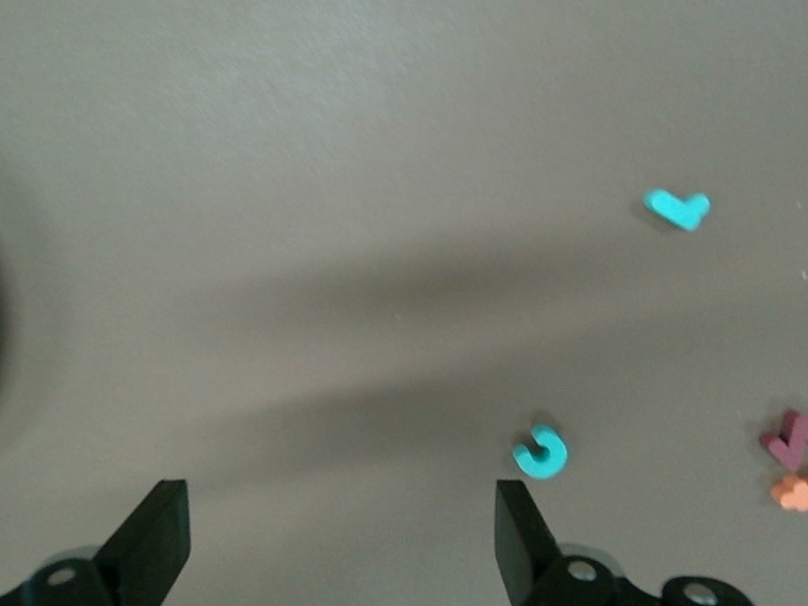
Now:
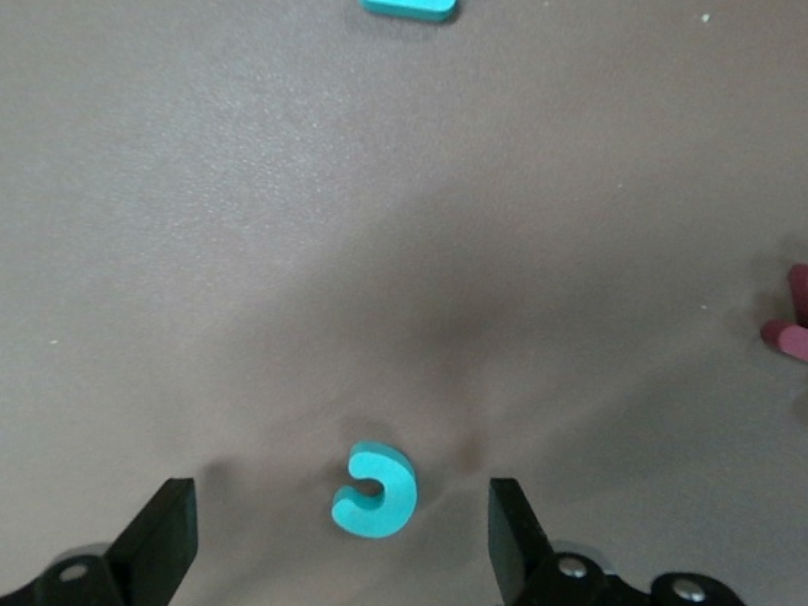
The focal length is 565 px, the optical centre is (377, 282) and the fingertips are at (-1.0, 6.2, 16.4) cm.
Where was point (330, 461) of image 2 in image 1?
[520, 429]
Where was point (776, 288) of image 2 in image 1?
[776, 417]
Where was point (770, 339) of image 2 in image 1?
[763, 441]
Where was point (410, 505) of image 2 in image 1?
[559, 465]
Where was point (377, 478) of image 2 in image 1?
[548, 447]
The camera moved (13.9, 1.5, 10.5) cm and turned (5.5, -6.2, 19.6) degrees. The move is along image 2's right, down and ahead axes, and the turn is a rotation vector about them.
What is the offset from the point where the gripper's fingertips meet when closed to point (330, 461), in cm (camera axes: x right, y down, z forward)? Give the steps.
In image 1: (520, 429)
Lens distortion: small
Corrected for the turn = (520, 429) rotated by (-5.5, 6.2, -19.6) degrees = (645, 423)
Shift in x = 645 - 330 = 315 px
Pixels from centre = 645 - 377 = 268 px
Depth = (focal length · move right - pixels from centre · move ahead) / shift = (565 · 13.9 - 268 · 10.5) / 315 = (7853.5 - 2814) / 315 = 5039.5 / 315 = 16.0 cm
Right of the camera = (x - centre x) · depth / focal length = (330 - 377) · 16.0 / 565 = -1.3 cm
Down from the camera = (y - centre y) · depth / focal length = (461 - 282) · 16.0 / 565 = 5.1 cm
From the fingertips = (right, down, depth) - fingertips = (-1.3, 5.1, 16.0) - (-1.0, 6.2, 16.4) = (-0.3, -1.1, -0.4) cm
Between the fingers? maybe
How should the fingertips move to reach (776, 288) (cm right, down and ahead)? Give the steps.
In image 1: (776, 417)
Lens distortion: small
Corrected for the turn = (776, 417) rotated by (-5.5, 6.2, -19.6) degrees = (918, 320)
Shift in x = 918 - 776 = 142 px
Pixels from centre = 918 - 377 = 541 px
Depth = (focal length · move right - pixels from centre · move ahead) / shift = (565 · 13.9 - 541 · 10.5) / 142 = (7853.5 - 5680.5) / 142 = 2173 / 142 = 15.3 cm
Right of the camera = (x - centre x) · depth / focal length = (776 - 377) · 15.3 / 565 = 10.8 cm
Down from the camera = (y - centre y) · depth / focal length = (288 - 282) · 15.3 / 565 = 0.2 cm
From the fingertips = (right, down, depth) - fingertips = (10.8, 0.2, 15.3) - (-1.0, 6.2, 16.4) = (11.8, -6.0, -1.1) cm
Between the fingers? no
